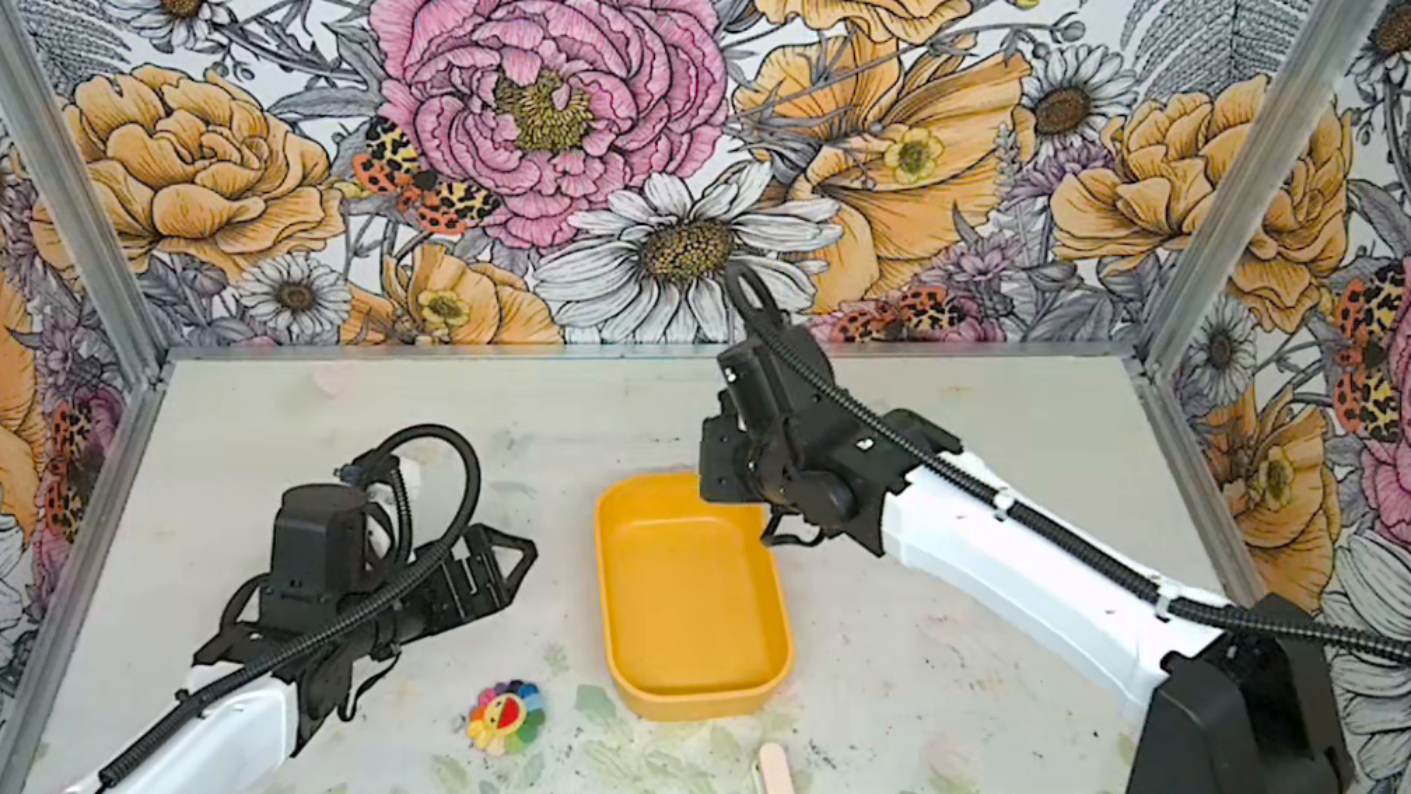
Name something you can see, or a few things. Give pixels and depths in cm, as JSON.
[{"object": "colourful round toy", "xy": [506, 719], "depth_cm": 93.1}, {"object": "pink small tube", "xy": [777, 784], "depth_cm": 88.1}]
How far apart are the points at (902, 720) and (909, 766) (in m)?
0.04
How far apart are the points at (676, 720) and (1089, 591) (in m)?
0.49
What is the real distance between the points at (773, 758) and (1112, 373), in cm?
67.1
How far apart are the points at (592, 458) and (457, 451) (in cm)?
42.1
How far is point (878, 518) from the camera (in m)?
0.62
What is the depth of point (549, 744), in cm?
93.0
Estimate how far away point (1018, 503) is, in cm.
57.0
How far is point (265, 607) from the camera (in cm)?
69.0
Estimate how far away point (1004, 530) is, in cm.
57.2
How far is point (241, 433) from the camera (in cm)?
116.6
